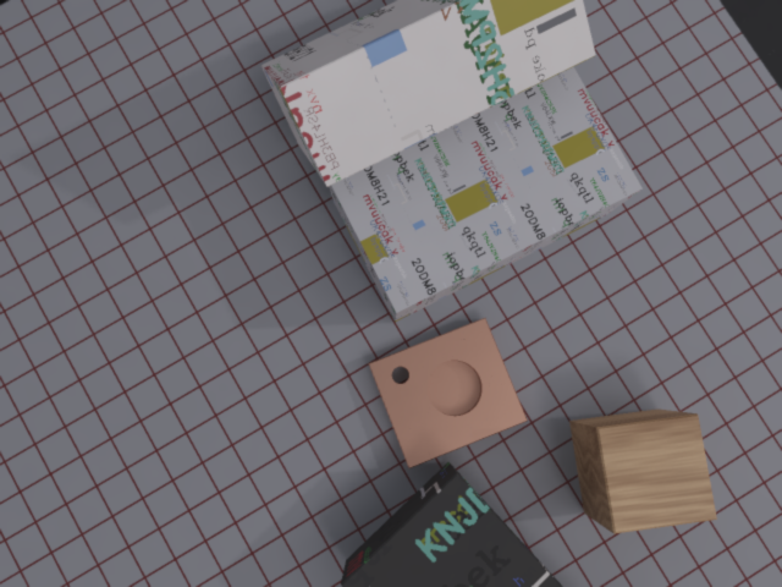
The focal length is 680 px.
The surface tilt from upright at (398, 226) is 90 degrees.
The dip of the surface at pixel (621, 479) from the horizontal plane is 0 degrees.
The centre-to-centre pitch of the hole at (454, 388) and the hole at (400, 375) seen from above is 1.1 in.
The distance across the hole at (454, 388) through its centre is 1.1 in.
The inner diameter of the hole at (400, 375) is 0.3 in.
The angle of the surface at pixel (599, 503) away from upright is 0 degrees.
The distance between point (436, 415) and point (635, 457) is 3.7 in.
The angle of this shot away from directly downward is 7 degrees.
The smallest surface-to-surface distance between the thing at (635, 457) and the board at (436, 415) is 0.9 in.
